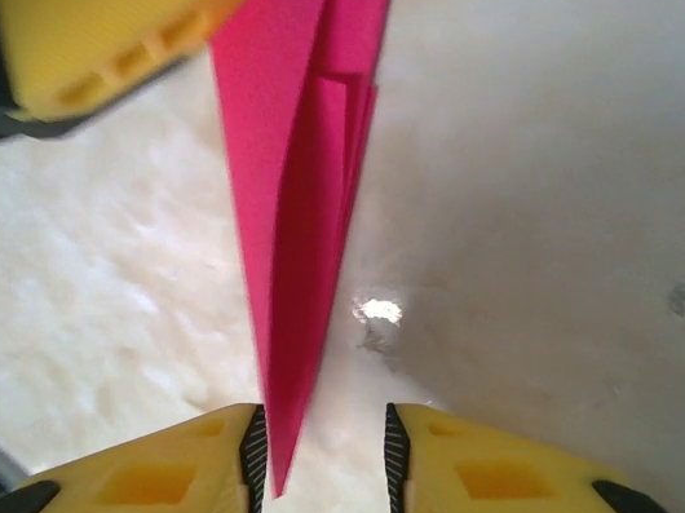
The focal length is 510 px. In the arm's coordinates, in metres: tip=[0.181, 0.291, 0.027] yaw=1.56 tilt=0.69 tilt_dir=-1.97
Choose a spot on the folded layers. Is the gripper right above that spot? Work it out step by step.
Folded layers: pixel (297, 178)
Going straight down, the gripper lands at: (379, 386)
Gap right in the image: about -0.019 m
Gap up in the image: about 0.043 m
Image right, in the arm's axes = (cos(yaw), sin(yaw)) = (cos(1.56), sin(1.56)) = (0.011, 1.000)
Image up, in the arm's axes = (-sin(yaw), cos(yaw)) = (-1.000, 0.011)
Move = gap right * image right + gap up * image up = -0.019 * (0.011, 1.000) + 0.043 * (-1.000, 0.011) = (-0.043, -0.019) m
Goal = tip + move = (0.181, 0.291) + (-0.043, -0.019) = (0.138, 0.272) m
Distance to move = sqrt((-0.043)^2 + (-0.019)^2) = 0.047 m
Lined up (within 0.02 m)? 0.047 >= 0.02, so no
